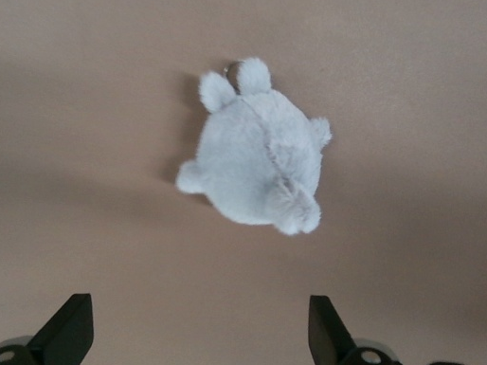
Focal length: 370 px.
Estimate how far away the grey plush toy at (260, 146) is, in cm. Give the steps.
True span ≈ 9.6 cm
Opposite edges: (242, 224), (274, 89)
Span in pixels = √((274 − 242)² + (224 − 89)²) = 139 px
Depth = focal length × true span ÷ span in pixels = 370 × 9.6 ÷ 139 = 25.6 cm
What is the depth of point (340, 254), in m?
0.33
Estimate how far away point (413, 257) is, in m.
0.34
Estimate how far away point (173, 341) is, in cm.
33.6
